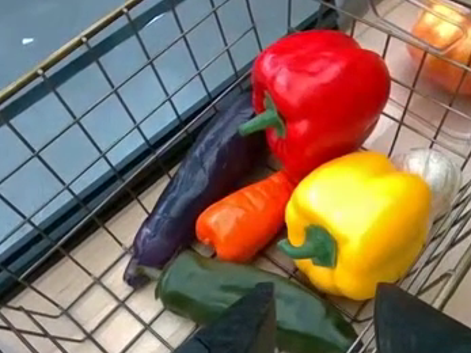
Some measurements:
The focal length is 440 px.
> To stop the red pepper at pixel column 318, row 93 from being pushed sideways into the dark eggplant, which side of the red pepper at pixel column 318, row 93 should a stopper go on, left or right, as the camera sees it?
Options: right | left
left
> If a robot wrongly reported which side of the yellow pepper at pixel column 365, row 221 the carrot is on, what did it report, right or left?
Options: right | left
right
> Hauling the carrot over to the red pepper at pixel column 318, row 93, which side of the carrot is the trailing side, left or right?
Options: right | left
left
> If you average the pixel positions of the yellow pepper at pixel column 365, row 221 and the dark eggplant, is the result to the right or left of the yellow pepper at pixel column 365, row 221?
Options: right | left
left
